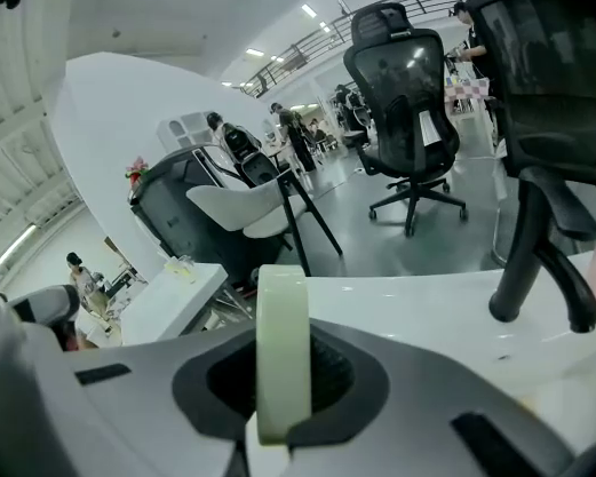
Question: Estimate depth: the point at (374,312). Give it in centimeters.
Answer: It's 24.7 cm away.

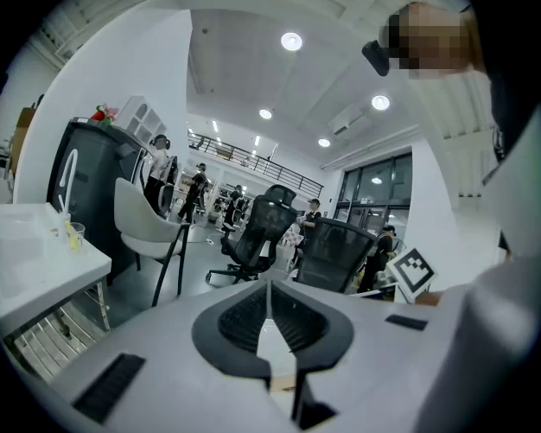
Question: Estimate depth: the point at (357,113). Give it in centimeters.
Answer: It's 338.6 cm away.

